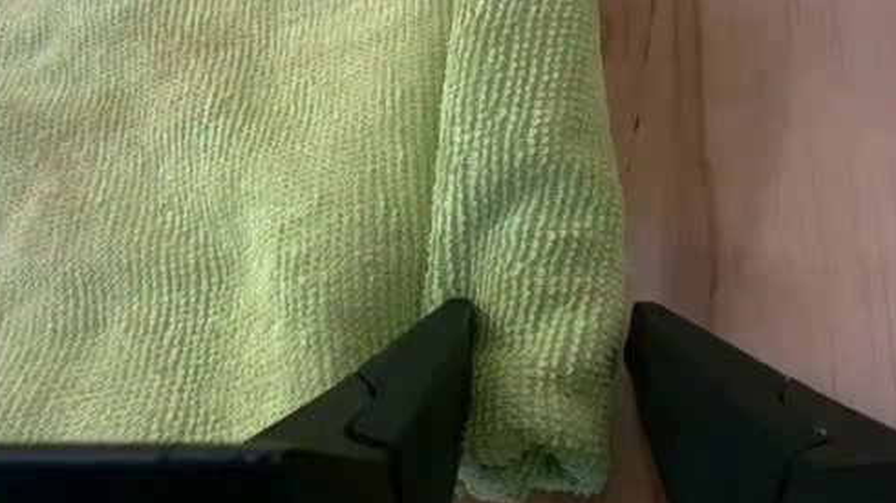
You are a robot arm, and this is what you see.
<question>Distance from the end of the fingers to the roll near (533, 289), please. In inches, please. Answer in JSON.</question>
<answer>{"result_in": 0.7}</answer>
